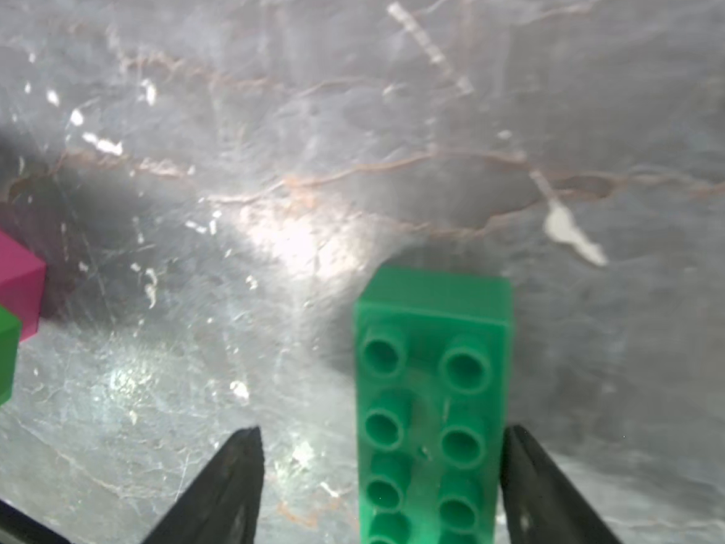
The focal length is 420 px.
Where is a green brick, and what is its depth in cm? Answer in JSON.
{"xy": [434, 323], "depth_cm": 8.1}
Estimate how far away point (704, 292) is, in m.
0.08
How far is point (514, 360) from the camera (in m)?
0.10
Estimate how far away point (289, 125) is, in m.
0.10
